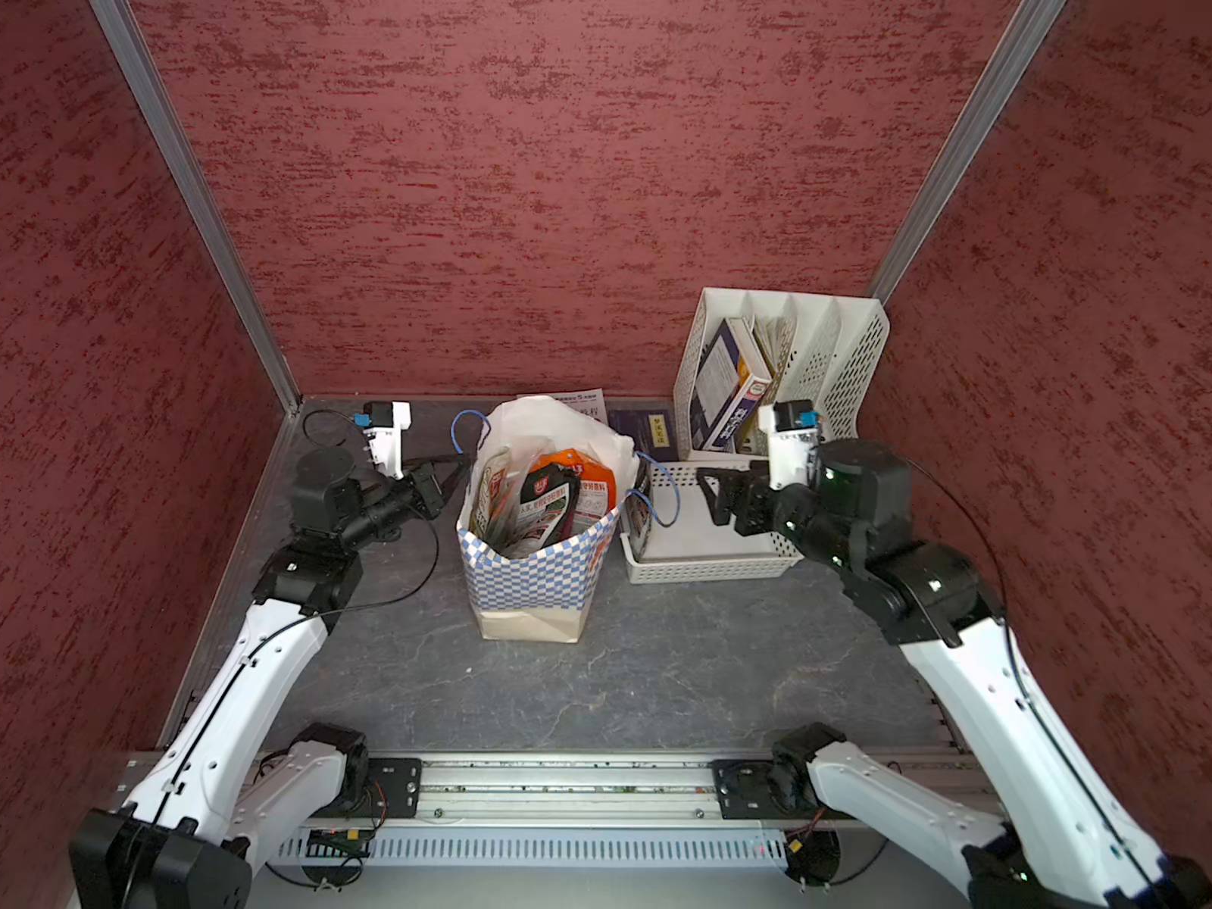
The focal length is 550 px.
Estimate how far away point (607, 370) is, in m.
1.210
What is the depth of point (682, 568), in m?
0.922
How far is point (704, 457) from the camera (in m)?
1.069
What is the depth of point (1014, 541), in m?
0.769
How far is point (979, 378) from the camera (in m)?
0.823
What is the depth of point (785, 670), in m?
0.863
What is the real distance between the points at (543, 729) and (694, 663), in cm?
25.9
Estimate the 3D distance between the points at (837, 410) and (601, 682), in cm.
75.6
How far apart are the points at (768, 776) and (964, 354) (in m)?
0.700
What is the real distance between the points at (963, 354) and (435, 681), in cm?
96.8
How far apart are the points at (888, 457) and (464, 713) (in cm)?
66.1
